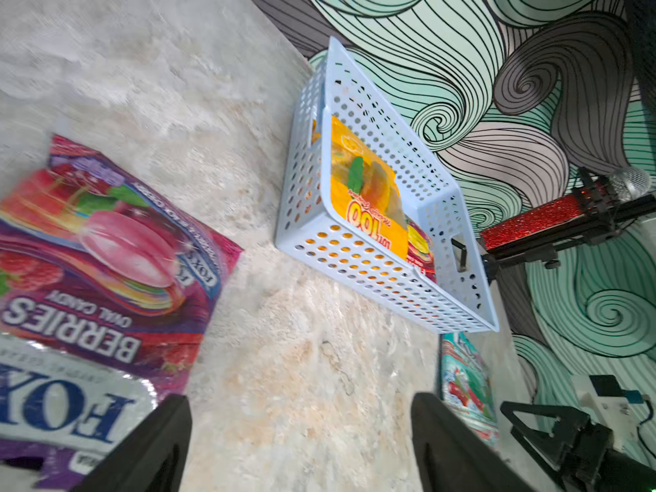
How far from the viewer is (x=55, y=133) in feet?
0.534

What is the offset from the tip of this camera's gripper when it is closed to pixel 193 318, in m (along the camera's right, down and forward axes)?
(-0.071, -0.011, 0.063)

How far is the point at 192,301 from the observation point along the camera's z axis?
0.161m

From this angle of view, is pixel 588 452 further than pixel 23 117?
Yes

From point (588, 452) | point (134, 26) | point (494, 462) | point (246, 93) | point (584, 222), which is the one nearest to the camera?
point (494, 462)

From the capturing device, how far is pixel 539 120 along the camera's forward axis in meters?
0.591

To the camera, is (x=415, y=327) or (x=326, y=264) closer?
(x=326, y=264)

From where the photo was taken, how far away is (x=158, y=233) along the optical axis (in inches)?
6.30

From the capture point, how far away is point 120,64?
0.700ft

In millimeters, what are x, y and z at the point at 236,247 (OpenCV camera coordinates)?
(-76, 2, 219)

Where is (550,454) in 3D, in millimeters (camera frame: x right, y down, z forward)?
(268, 239, 362)

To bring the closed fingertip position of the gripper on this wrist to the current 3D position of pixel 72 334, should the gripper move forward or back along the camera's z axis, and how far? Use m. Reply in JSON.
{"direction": "forward", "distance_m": 0.020}

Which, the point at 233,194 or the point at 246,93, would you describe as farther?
the point at 246,93

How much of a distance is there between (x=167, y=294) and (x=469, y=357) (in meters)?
0.487

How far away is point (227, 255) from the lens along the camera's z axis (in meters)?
0.209

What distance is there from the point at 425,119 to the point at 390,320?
0.414m

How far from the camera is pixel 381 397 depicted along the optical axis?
1.016 ft

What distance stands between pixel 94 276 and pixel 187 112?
0.179 metres

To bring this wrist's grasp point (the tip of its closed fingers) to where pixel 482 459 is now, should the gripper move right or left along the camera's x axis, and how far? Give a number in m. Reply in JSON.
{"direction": "right", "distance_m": 0.046}

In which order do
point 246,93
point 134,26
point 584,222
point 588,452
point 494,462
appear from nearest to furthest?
point 494,462, point 134,26, point 246,93, point 588,452, point 584,222

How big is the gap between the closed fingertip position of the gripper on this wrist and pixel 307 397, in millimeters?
161

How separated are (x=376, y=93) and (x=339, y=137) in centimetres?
12.7

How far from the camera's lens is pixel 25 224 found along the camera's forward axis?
0.118 meters

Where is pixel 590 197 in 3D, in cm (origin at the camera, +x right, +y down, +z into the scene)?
(42.5, -7.5, 49.8)

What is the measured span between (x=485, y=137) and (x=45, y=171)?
2.312 feet

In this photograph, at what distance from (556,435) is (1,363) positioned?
0.529 meters

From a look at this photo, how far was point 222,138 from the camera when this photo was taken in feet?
0.879
